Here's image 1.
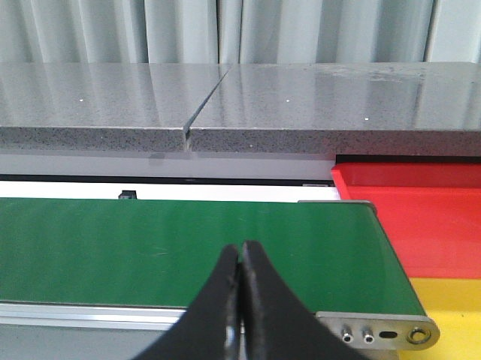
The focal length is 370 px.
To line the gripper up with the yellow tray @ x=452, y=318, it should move 19 cm to the right and 17 cm down.
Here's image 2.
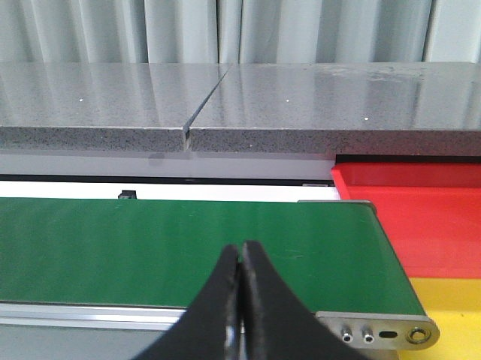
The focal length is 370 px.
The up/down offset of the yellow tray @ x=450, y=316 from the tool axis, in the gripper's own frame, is 17 cm down.
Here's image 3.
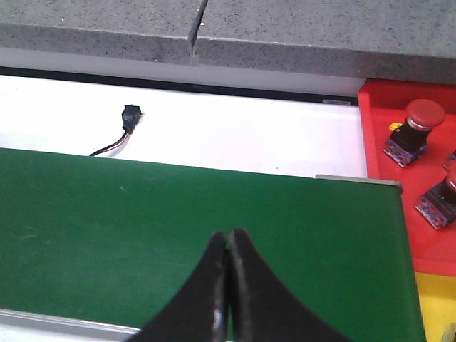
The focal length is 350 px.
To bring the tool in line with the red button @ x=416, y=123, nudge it right.
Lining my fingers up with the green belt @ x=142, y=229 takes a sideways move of 8 cm to the left.
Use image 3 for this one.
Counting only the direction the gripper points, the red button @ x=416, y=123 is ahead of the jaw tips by 26 cm.
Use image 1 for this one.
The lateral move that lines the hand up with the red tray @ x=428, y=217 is 24 cm to the right.
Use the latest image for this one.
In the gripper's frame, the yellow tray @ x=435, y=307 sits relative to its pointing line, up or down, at 17 cm down.
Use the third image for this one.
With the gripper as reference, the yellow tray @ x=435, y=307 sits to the right.
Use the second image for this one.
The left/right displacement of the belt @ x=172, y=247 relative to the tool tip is 6 cm to the left.
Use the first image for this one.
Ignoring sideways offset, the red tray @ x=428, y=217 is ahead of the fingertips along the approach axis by 34 cm.
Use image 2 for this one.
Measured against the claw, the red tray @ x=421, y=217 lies right.
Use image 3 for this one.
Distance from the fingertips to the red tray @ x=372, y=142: 33 cm.
